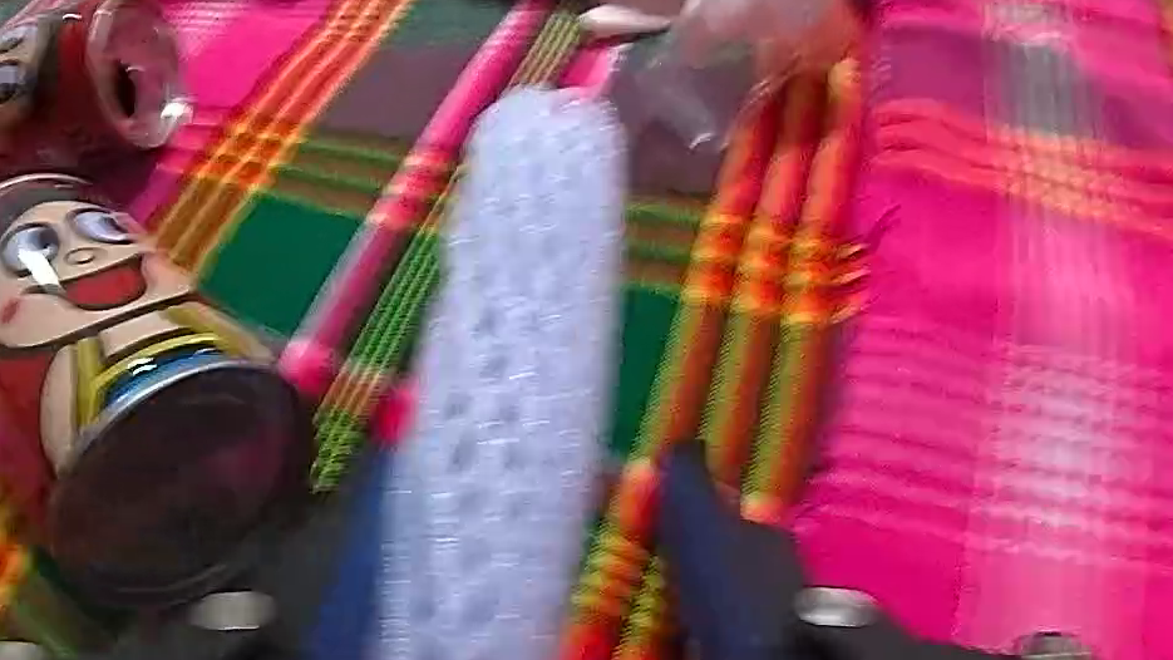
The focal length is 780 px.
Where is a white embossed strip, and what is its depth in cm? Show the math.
Position in the image: (509, 370)
Edges: (404, 387), (608, 429)
Apparent span = sqrt((608 - 404)^2 + (429 - 387)^2) = 208 px
Real span: about 3.2 cm
Depth = focal length * real span / apparent span = 780 * 3.2 / 208 = 12.0 cm
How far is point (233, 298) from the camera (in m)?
0.17
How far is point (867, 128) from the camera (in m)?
0.16
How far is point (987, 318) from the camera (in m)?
0.13
